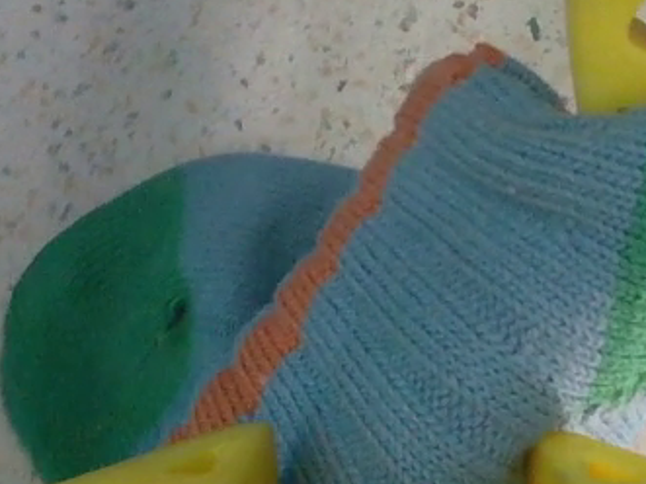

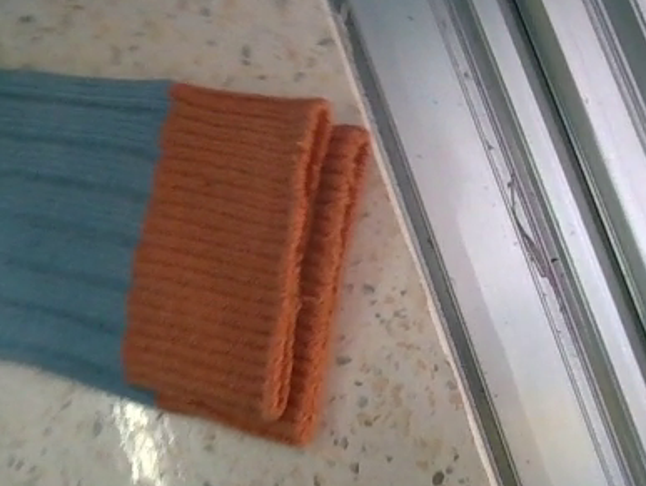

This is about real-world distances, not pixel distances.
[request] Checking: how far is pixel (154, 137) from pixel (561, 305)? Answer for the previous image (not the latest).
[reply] 12.1 centimetres
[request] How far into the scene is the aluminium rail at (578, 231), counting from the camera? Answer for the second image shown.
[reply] 15.7 centimetres
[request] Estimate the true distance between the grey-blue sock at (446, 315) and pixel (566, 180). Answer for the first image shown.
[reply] 2.0 centimetres
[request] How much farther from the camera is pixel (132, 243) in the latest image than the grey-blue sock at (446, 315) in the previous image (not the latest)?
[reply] 7.1 centimetres
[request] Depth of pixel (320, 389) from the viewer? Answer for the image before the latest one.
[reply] 9.3 centimetres
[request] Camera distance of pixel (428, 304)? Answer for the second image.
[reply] 14.7 centimetres
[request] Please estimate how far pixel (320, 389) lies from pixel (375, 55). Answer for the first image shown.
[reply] 9.9 centimetres
